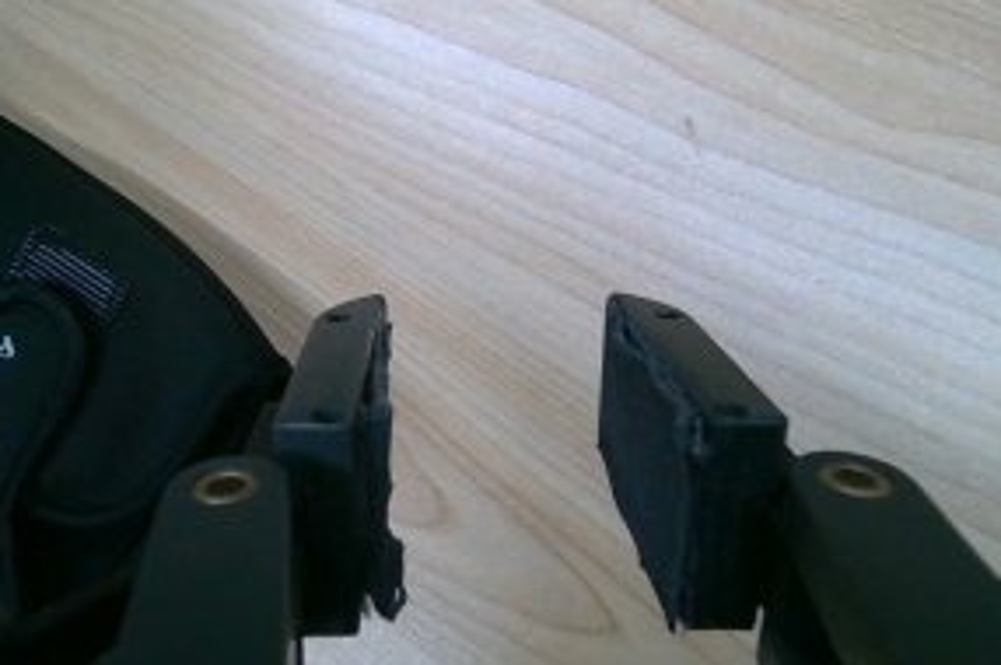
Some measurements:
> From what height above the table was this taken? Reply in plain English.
The lens's height over the table is 6.5 in.
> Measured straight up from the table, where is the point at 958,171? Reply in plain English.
Relative to the table, the height of the point at 958,171 is 0.0 in.
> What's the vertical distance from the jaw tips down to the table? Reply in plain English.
The fingertips are 2.2 in off the table.
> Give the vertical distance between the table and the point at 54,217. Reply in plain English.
Measured up from the table, the point at 54,217 is at 1.1 in.
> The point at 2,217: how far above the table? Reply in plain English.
The point at 2,217 is 1.2 in above the table.
